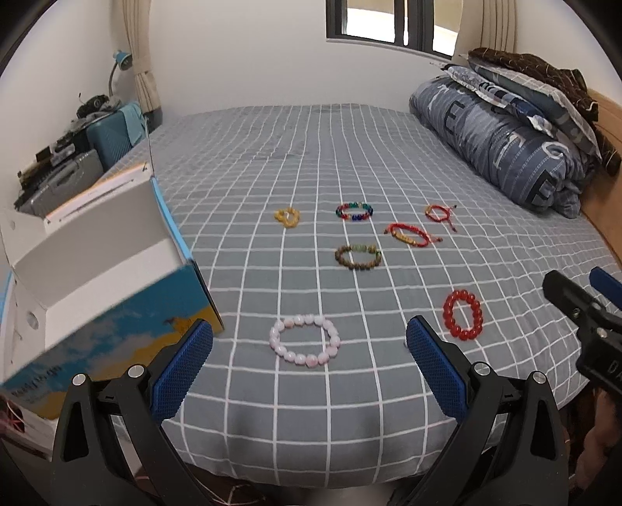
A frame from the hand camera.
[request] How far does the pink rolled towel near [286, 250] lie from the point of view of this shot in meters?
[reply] no pink rolled towel in this image
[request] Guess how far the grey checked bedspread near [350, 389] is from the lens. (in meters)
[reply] 0.205
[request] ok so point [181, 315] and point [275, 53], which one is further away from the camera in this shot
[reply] point [275, 53]
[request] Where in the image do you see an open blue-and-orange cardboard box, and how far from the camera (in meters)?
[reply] [117, 273], 0.311 m
